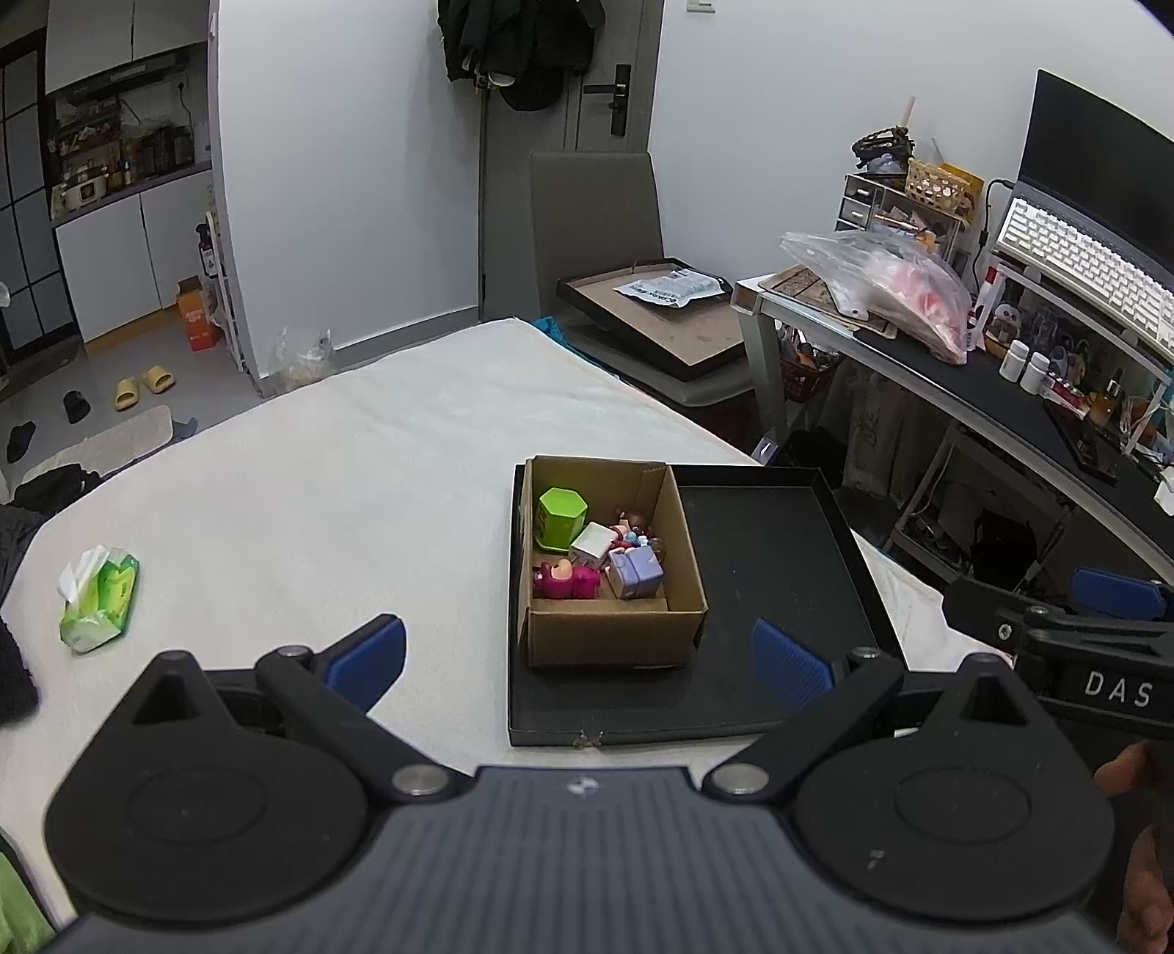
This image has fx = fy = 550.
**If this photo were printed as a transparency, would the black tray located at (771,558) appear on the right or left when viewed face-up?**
right

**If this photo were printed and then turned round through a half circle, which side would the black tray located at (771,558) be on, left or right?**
left

